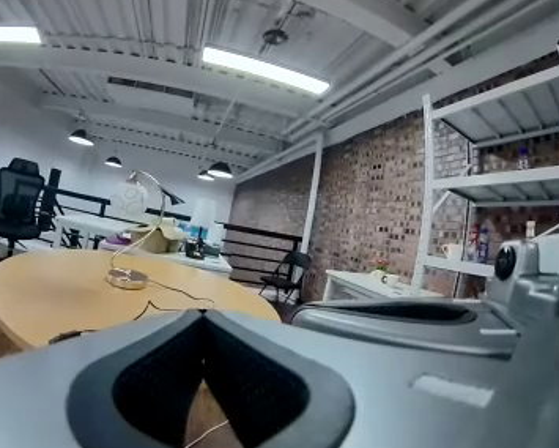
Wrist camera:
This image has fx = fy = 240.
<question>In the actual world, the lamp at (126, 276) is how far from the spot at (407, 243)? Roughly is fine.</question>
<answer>8 feet</answer>
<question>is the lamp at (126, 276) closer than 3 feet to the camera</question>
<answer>yes</answer>
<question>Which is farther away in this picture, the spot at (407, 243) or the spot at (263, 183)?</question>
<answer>the spot at (263, 183)</answer>
